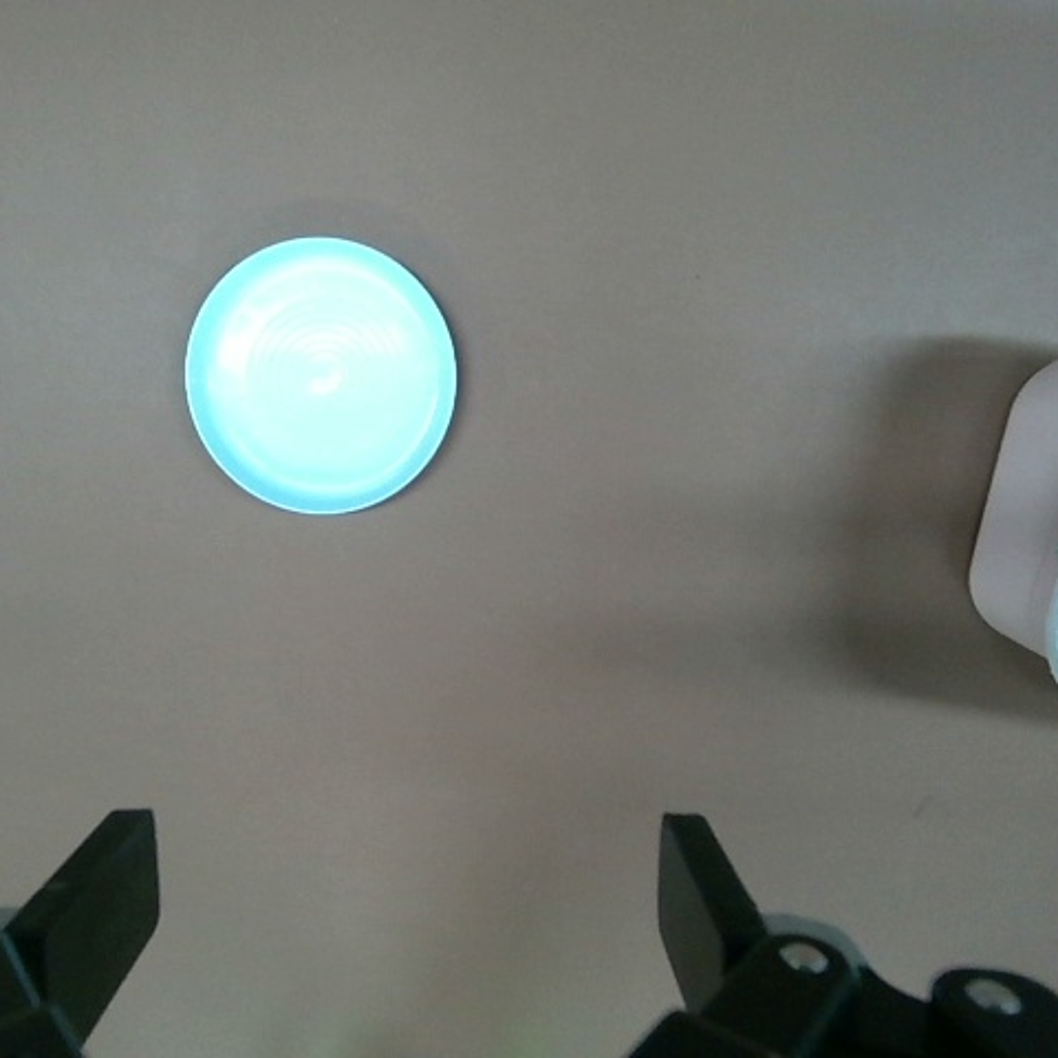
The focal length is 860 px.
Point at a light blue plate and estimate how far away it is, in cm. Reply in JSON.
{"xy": [318, 364], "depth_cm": 58.7}
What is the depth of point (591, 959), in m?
0.661
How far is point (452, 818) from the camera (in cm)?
64.6
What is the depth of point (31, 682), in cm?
64.1
